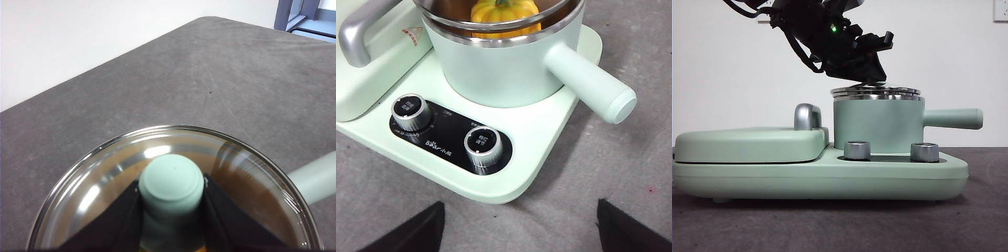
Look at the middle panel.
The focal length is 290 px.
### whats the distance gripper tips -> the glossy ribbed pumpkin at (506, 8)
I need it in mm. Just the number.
252

